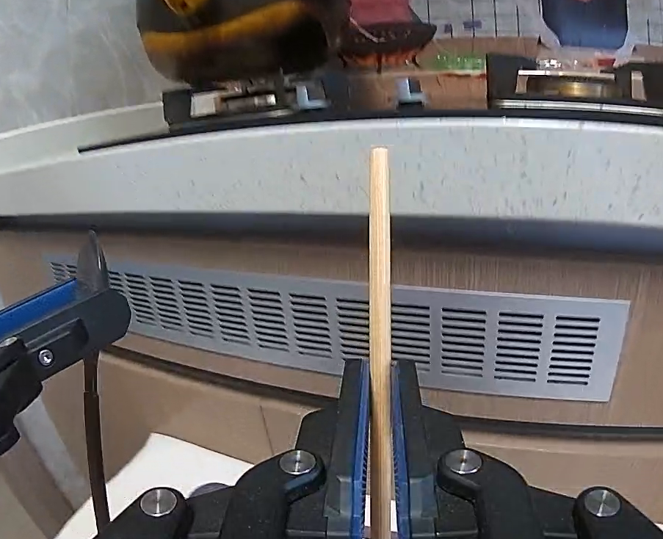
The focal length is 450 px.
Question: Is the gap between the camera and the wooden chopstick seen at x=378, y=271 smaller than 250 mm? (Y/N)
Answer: Y

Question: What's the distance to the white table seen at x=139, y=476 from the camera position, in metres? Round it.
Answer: approximately 0.42 m

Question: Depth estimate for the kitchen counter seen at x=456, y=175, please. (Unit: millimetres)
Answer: approximately 229 mm

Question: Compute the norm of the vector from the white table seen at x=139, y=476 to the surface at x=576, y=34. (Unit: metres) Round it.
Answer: approximately 0.90 m

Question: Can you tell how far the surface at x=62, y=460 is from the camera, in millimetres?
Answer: approximately 680 mm

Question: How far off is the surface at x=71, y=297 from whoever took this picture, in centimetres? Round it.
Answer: approximately 14 cm

